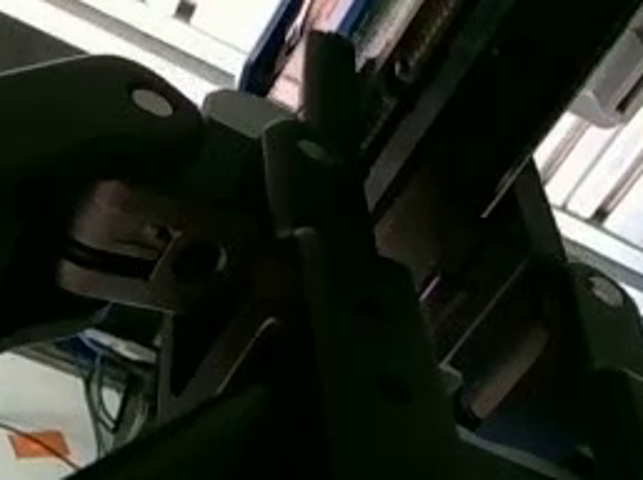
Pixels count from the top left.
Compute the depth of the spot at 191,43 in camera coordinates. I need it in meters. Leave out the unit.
0.476
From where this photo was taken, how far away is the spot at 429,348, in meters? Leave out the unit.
0.092
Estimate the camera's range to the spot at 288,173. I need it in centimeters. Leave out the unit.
11.2
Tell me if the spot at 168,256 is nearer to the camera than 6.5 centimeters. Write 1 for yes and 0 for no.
0
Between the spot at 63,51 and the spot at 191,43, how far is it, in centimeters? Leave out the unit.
93.0
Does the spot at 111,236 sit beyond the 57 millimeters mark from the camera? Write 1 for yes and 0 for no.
1
